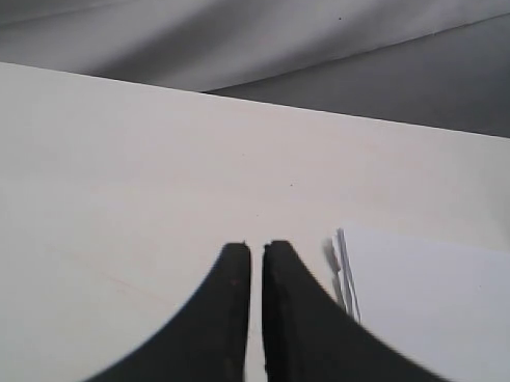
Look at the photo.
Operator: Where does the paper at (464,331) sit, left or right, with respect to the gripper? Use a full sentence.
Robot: To line up with the paper at (464,331), the gripper must shift right.
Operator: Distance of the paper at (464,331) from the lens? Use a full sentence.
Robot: Relative to the camera, the paper at (464,331) sits at a depth of 38.6 cm.
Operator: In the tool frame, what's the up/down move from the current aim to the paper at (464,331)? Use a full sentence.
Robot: Viewed through the wrist-mounted camera, the paper at (464,331) is displaced vertically from the gripper's boresight by 18.2 cm down.
